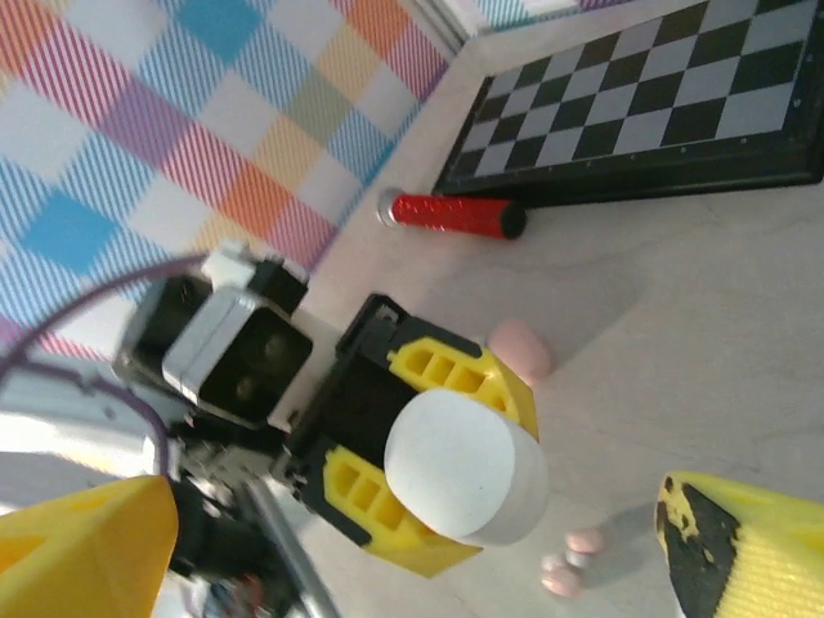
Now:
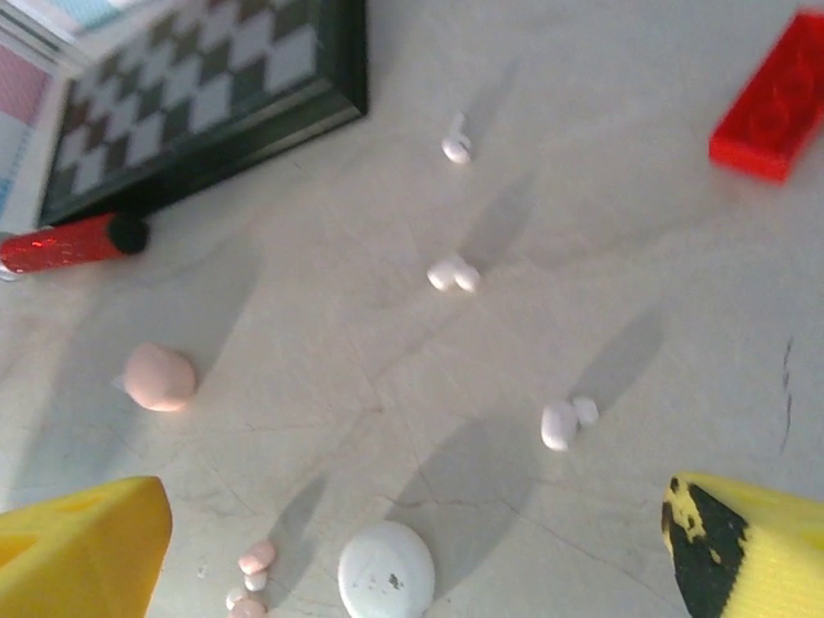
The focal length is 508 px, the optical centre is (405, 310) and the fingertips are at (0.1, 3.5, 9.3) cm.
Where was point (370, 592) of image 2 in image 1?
out of view
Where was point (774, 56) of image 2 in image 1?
out of view
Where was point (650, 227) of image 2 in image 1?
out of view
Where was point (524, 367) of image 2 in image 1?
out of view
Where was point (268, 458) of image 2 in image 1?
[612, 463]
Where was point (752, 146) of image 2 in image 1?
out of view
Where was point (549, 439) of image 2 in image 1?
out of view
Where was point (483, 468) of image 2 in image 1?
out of view
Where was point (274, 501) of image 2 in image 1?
[611, 501]
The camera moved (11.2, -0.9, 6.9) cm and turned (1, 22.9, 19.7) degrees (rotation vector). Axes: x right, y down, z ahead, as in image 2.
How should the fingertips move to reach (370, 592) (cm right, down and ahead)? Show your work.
Match in image 1: out of view, so can't triangulate
Estimated depth ≈ 23.4 cm
Right of the camera = (x - centre x) · depth / focal length = (370 - 405) · 23.4 / 508 = -1.6 cm
Down from the camera = (y - centre y) · depth / focal length = (592 - 310) · 23.4 / 508 = 13.0 cm
From the fingertips = (right, down, depth) - fingertips = (-1.6, 13.0, 23.4) - (0.1, 3.5, 9.3) = (-1.7, 9.5, 14.1) cm
Would closing now pinch that exact spot? no
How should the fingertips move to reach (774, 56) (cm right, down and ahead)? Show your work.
Match in image 1: out of view, so can't triangulate
Estimated depth ≈ 20.6 cm
Right of the camera ≈ 15.1 cm
Down from the camera ≈ -10.5 cm
From the fingertips = (right, down, depth) - fingertips = (15.1, -10.5, 20.6) - (0.1, 3.5, 9.3) = (15.0, -14.0, 11.3) cm
Would closing now pinch that exact spot? no
